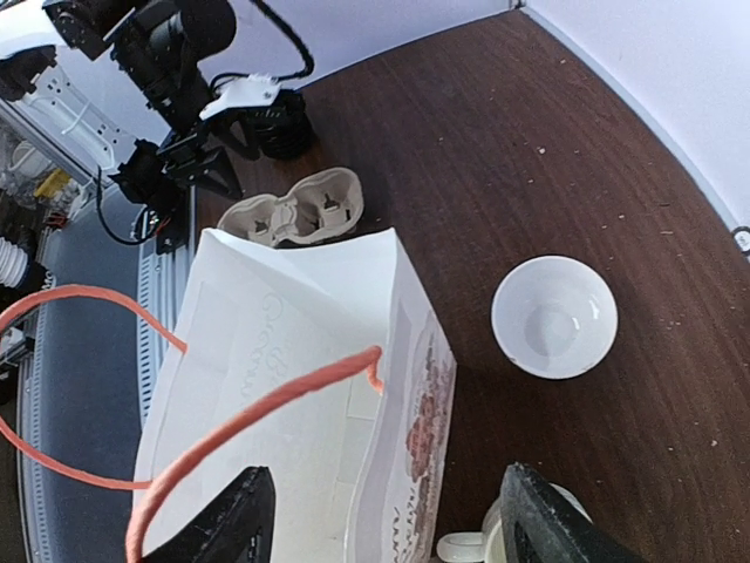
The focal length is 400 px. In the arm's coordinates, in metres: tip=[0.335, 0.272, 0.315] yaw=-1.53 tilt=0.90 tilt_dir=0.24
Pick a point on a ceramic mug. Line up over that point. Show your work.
Ceramic mug: pixel (464, 545)
Spot straight below the gripper: (464, 467)
Gap right in the image: about 0.002 m
Gap up in the image: about -0.067 m
Image right, in the arm's axes = (cos(yaw), sin(yaw)) = (cos(-1.53), sin(-1.53)) = (0.041, -0.999)
Image up, in the arm's axes = (-sin(yaw), cos(yaw)) = (0.999, 0.041)
Move = gap right * image right + gap up * image up = 0.002 * (0.041, -0.999) + (-0.067) * (0.999, 0.041) = (-0.067, -0.005) m
Target = tip + move = (0.335, 0.272) + (-0.067, -0.005) = (0.268, 0.267) m
Length of the move = sqrt((-0.067)^2 + (-0.005)^2) = 0.067 m
Lined up before moving (within 0.02 m)? 0.067 >= 0.02, so no
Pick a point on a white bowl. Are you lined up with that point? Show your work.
White bowl: pixel (553, 305)
Spot straight below the gripper: (464, 467)
Gap right in the image: about 0.106 m
Gap up in the image: about 0.151 m
Image right, in the arm's axes = (cos(yaw), sin(yaw)) = (cos(-1.53), sin(-1.53)) = (0.041, -0.999)
Image up, in the arm's axes = (-sin(yaw), cos(yaw)) = (0.999, 0.041)
Move = gap right * image right + gap up * image up = 0.106 * (0.041, -0.999) + 0.151 * (0.999, 0.041) = (0.155, -0.100) m
Target = tip + move = (0.335, 0.272) + (0.155, -0.100) = (0.490, 0.172) m
Length of the move = sqrt(0.155^2 + (-0.100)^2) = 0.184 m
Lined up (within 0.02 m)? 0.184 >= 0.02, so no
